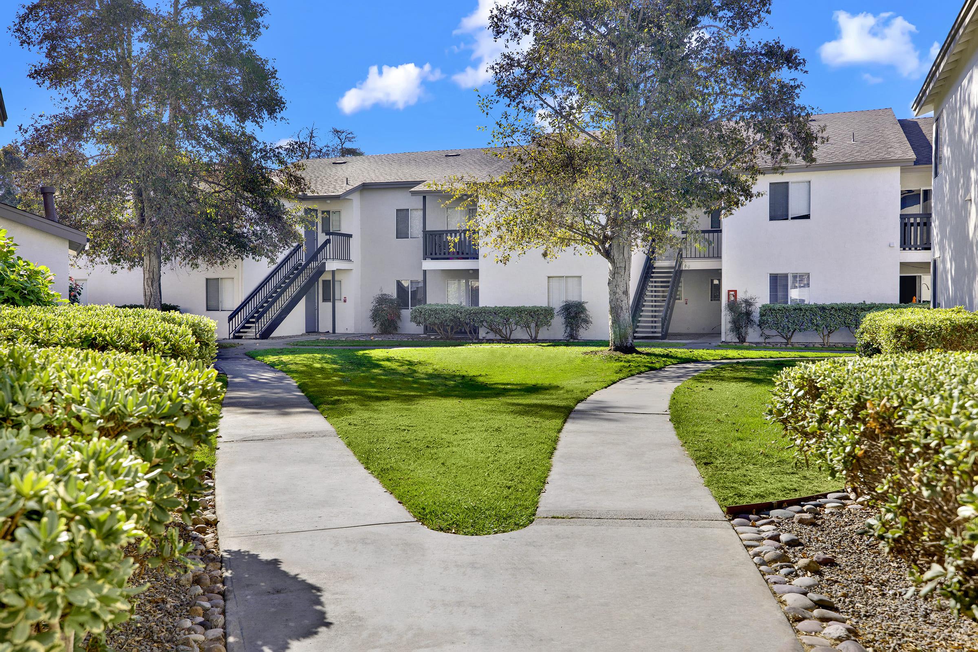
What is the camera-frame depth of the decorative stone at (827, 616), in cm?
375.4
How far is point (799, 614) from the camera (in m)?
3.78
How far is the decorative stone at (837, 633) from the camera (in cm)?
355.1
